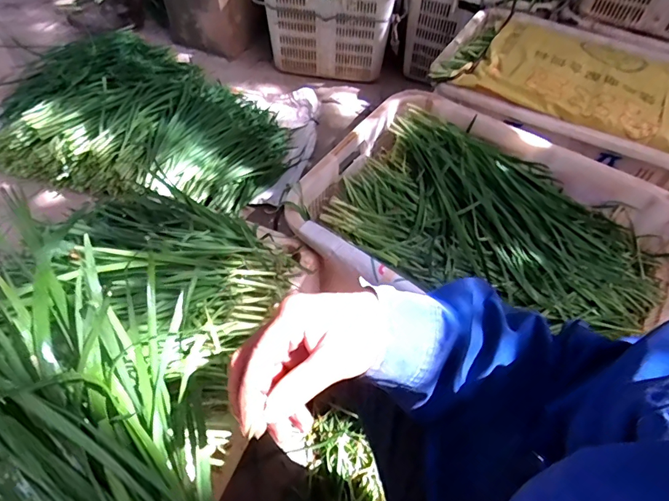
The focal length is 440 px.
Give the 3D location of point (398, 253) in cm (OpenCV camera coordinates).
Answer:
(11.1, 0.6, 75.1)

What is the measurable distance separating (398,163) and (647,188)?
474 millimetres

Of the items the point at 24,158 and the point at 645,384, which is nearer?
the point at 645,384

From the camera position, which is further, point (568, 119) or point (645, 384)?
point (568, 119)

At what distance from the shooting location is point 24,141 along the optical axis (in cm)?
111.3

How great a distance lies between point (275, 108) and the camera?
144.9cm

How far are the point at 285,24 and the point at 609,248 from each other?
46.30 inches

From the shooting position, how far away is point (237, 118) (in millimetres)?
1289

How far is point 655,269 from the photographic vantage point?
0.843 metres

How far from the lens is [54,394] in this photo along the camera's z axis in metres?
0.291

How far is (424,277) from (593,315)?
12.63 inches

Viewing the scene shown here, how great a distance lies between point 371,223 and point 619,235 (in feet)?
1.703

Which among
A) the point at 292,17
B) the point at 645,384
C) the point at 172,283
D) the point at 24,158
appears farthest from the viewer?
the point at 292,17

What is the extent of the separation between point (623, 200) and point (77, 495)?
0.975 meters

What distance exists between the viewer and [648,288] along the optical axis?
0.792 meters

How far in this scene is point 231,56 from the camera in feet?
5.203

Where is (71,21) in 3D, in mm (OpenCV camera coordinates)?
(-926, -810, 1549)

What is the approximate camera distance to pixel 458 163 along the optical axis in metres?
0.845

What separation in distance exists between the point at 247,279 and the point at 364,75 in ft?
4.051

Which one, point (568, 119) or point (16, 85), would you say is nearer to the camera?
point (568, 119)

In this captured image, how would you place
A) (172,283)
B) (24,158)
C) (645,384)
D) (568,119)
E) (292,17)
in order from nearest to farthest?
(645,384) < (172,283) < (568,119) < (24,158) < (292,17)

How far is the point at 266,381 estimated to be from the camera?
0.914 ft

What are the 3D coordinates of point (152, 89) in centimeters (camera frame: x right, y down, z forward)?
(-49.8, -44.1, 119.8)
